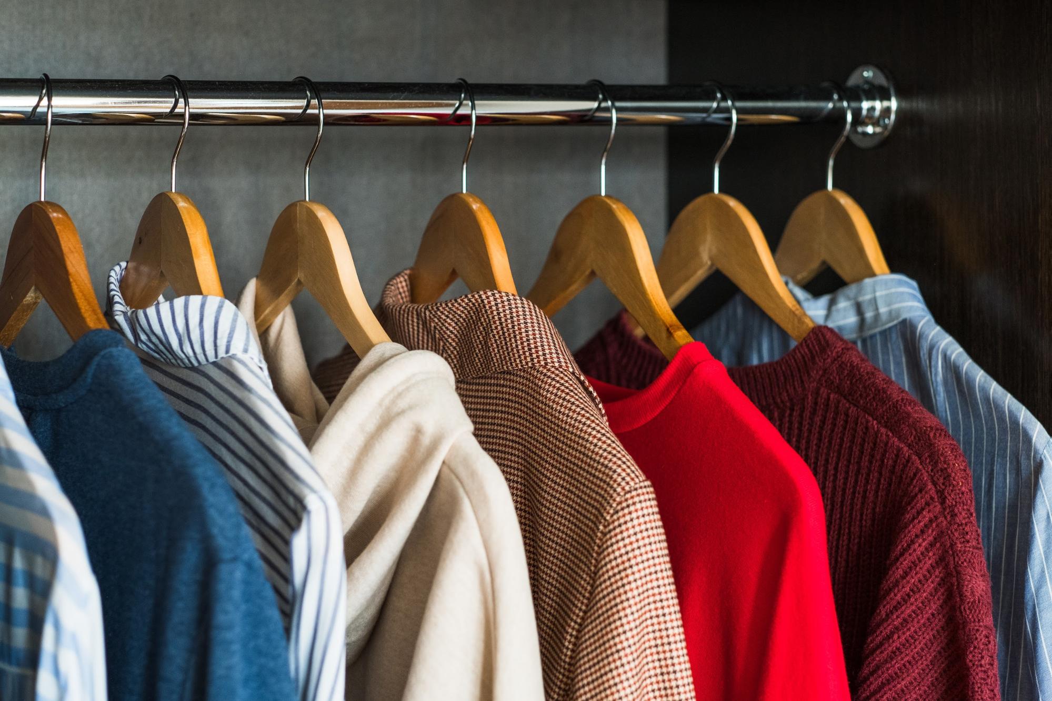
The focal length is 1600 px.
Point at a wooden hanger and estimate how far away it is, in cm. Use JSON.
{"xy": [314, 264], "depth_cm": 107.3}
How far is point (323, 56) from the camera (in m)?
1.43
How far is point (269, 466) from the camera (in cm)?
90.5
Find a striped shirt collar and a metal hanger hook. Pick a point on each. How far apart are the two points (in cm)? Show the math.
Striped shirt collar: pixel (182, 327), depth ≈ 95.7 cm
Metal hanger hook: pixel (46, 128), depth ≈ 103.2 cm
Offset in the image plane ≈ 16.6 cm
Depth offset = 103.2 - 95.7 = 7.5 cm
Straight-line distance = √(offset in the image plane² + depth offset²) = √(16.6² + 7.5²) = 18.2 cm
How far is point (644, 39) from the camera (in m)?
1.56
